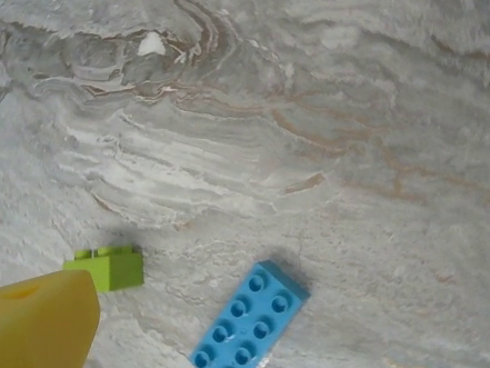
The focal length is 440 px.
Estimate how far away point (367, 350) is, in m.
0.225
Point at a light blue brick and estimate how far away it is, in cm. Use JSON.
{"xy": [267, 300], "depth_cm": 22.5}
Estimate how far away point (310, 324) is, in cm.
23.5
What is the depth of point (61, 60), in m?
0.320
